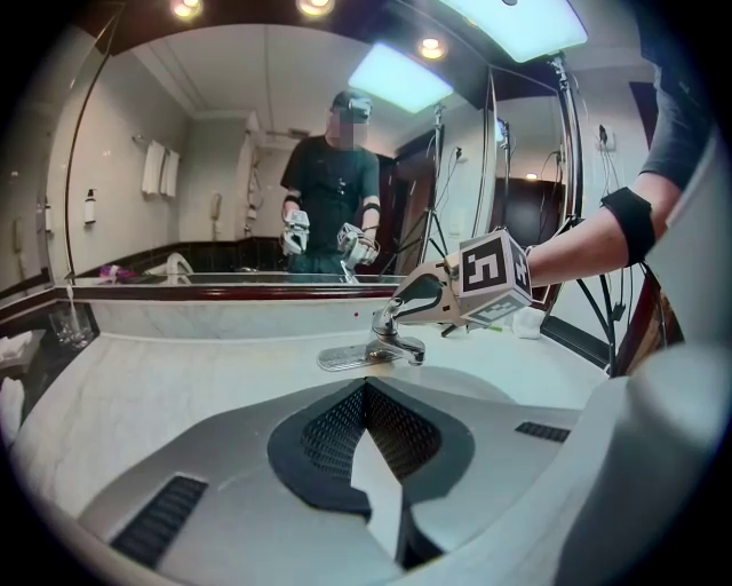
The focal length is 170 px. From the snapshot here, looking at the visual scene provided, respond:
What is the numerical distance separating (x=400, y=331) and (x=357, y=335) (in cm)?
13.4

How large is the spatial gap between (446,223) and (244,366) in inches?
46.28

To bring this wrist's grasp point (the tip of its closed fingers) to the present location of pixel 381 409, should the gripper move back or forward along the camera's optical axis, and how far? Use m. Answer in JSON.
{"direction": "back", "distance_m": 0.020}

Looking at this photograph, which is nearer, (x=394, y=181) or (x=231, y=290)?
(x=231, y=290)

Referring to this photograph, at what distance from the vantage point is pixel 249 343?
1.100 ft

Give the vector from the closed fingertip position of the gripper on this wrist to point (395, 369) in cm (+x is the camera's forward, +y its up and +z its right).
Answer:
(23.2, -11.3, 6.0)

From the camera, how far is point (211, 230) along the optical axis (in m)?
1.201

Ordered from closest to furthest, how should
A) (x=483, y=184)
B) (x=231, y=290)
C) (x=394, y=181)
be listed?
1. (x=231, y=290)
2. (x=483, y=184)
3. (x=394, y=181)

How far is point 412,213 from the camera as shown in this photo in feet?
5.128

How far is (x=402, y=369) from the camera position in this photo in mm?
344

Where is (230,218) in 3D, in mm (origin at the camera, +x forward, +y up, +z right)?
(1261, 651, -1189)

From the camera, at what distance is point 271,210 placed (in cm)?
174.2

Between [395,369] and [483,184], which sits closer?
[395,369]

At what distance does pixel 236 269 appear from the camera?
1.466 metres

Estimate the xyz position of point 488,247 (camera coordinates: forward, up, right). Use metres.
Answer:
(0.157, 0.045, 0.134)

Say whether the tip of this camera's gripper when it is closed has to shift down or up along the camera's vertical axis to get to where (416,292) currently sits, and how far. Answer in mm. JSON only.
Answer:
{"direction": "up", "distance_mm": 50}

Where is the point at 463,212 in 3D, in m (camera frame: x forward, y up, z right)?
(0.886, 0.463, 0.598)

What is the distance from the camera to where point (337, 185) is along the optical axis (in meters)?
0.825

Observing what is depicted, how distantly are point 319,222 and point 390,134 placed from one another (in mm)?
1411

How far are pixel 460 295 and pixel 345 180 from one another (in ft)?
2.966

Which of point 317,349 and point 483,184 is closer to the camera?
point 317,349

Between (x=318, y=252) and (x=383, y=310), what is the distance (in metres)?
0.699

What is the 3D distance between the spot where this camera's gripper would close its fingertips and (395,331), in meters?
0.242

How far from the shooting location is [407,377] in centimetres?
32.4

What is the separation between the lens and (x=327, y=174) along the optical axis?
78.5 cm

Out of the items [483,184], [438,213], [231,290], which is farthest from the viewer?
[438,213]

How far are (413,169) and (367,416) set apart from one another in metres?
1.926
